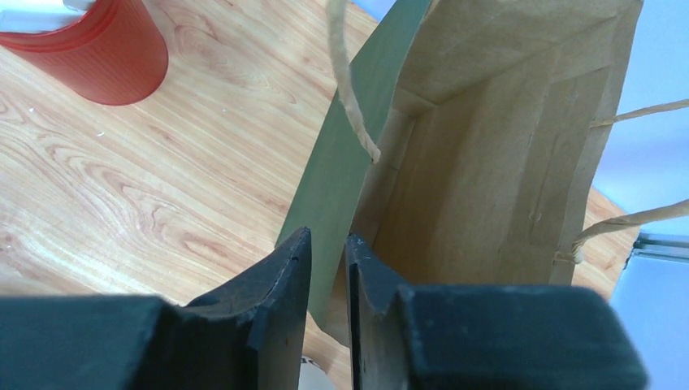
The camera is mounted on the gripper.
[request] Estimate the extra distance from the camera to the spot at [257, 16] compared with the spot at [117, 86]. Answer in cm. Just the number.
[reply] 8.6
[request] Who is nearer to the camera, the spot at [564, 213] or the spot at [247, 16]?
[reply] spot at [564, 213]
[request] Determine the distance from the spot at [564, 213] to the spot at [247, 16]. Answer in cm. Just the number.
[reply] 37.9
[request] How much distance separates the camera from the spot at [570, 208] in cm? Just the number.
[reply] 18.5
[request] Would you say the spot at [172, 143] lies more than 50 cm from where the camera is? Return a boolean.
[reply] false
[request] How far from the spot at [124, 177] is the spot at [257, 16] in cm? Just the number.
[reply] 23.2
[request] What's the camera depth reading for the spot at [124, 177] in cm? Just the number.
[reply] 36.2
